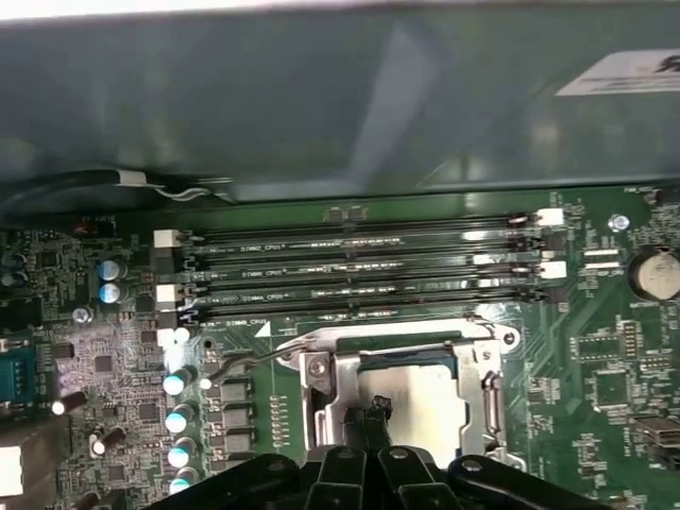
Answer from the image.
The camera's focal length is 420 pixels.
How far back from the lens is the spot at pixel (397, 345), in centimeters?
17.6 centimeters
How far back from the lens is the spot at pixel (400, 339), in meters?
0.176 meters
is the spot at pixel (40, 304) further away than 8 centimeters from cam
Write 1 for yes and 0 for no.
1
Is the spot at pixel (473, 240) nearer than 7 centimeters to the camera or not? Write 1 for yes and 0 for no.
0
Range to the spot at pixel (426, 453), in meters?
0.114 meters
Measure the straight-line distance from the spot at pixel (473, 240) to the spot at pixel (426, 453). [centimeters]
9.4 centimeters
